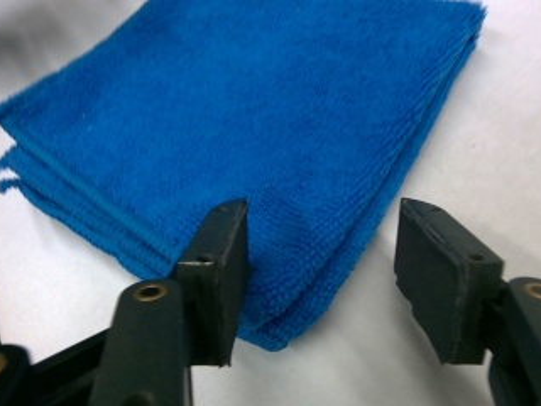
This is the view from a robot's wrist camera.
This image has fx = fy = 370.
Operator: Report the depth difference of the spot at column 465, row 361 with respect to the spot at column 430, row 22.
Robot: -77 millimetres
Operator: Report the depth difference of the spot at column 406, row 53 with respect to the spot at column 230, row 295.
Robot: 61 millimetres
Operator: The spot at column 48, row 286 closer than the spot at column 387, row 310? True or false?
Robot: False
